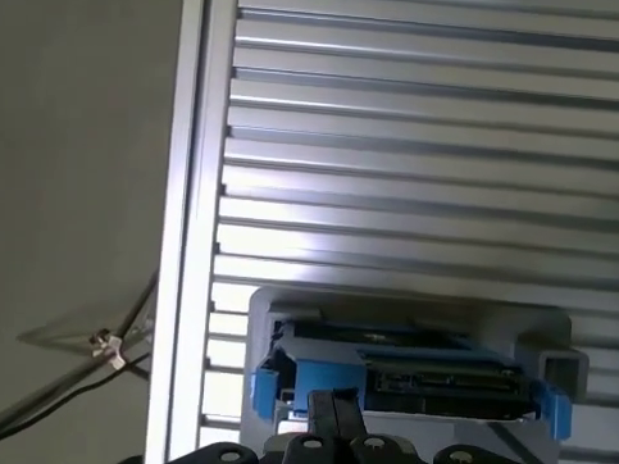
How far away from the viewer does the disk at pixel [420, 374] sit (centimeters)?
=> Around 19.5 cm
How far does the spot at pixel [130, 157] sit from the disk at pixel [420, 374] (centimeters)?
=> Around 111.4 cm
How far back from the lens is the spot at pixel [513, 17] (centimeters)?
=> Around 35.6 cm
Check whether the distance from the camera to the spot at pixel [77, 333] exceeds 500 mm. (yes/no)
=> Yes
